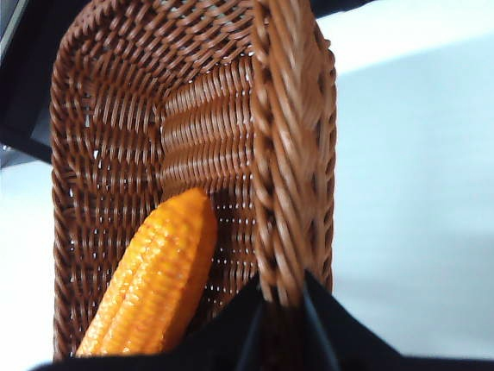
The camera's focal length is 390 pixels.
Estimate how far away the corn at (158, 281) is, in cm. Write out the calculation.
True size ≈ 4.5 cm
Edges: (119, 263), (198, 300)
Size in pixels = √((198 - 119)² + (300 - 263)²) = 87 px
Distance = focal length × true size / size in pixels = 390 × 4.5 / 87 = 20.2 cm
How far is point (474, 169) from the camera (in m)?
0.285
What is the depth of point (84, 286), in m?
0.231
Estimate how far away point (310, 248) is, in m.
0.123
